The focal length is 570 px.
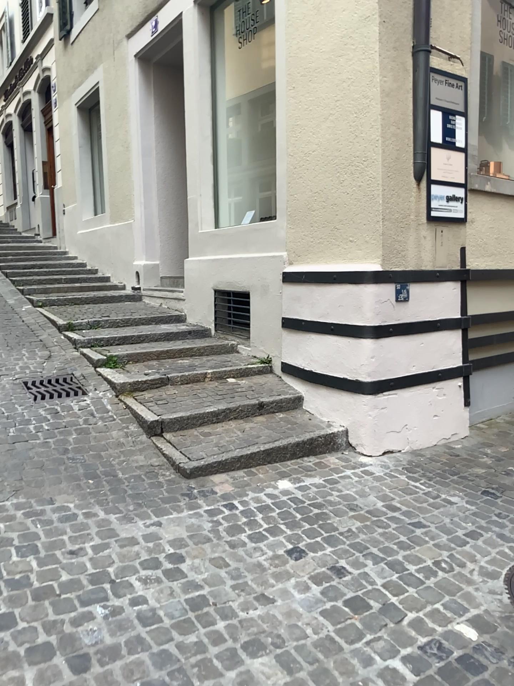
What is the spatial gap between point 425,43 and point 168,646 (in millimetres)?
3840

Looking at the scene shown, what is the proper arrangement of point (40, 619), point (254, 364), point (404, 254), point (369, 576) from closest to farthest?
point (40, 619)
point (369, 576)
point (404, 254)
point (254, 364)

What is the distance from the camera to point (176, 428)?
3.66 metres

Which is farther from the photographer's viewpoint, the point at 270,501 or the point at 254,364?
the point at 254,364

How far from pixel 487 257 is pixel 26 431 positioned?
3.62 metres

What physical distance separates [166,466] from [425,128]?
109 inches

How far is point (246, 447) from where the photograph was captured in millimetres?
3498

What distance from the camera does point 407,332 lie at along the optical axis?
3.82m

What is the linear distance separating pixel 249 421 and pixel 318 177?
1.80 m

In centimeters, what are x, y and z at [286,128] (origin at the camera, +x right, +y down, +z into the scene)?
(24, -159, 439)

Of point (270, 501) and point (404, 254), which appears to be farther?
point (404, 254)

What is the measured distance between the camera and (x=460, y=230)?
163 inches

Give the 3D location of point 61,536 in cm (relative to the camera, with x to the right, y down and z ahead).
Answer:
(-83, 86, 244)

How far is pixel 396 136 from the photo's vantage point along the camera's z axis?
3.64 metres

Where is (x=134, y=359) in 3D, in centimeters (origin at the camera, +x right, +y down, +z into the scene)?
(-100, 19, 468)

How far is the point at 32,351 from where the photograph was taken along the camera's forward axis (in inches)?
190

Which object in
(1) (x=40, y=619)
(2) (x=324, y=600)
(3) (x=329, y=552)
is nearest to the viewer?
(1) (x=40, y=619)

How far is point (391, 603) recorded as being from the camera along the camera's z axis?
2215mm

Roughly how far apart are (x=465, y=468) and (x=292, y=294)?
1.69 metres

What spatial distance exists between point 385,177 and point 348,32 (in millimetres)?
983

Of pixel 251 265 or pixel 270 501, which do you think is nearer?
pixel 270 501

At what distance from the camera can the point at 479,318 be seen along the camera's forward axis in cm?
453

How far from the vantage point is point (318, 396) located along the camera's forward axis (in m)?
3.97
